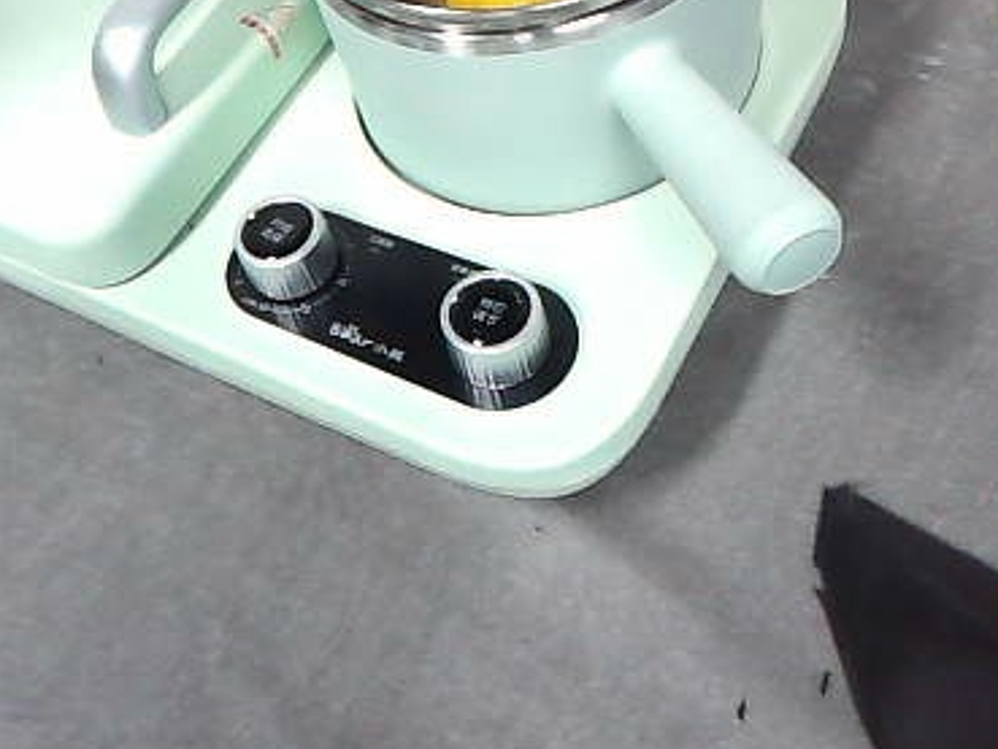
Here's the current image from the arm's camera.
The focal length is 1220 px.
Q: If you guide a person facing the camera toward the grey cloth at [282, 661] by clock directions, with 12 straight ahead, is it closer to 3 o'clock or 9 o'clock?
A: 3 o'clock
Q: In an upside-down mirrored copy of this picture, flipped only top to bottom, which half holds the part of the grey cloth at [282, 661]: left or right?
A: left
